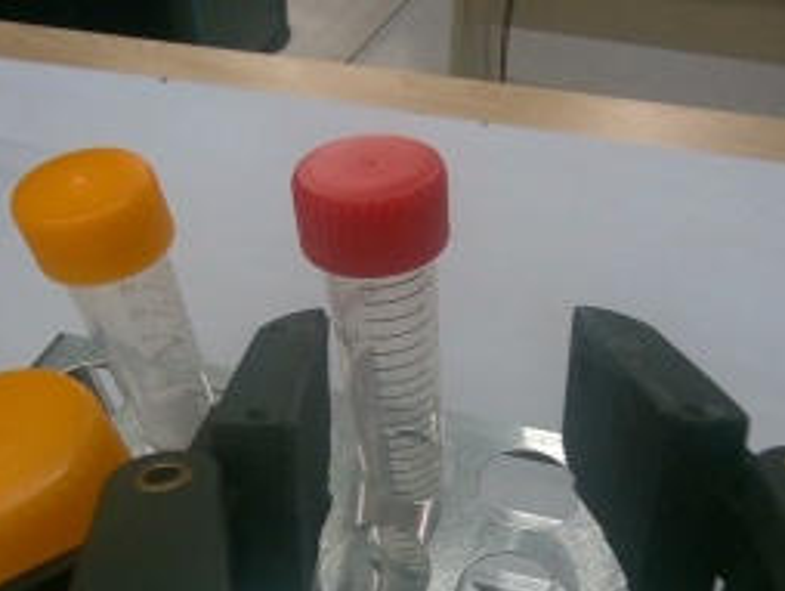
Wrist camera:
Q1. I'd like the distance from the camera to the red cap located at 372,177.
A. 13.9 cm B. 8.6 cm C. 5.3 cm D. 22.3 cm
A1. B.

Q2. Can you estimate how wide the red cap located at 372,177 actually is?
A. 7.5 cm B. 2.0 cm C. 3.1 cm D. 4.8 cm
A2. B.

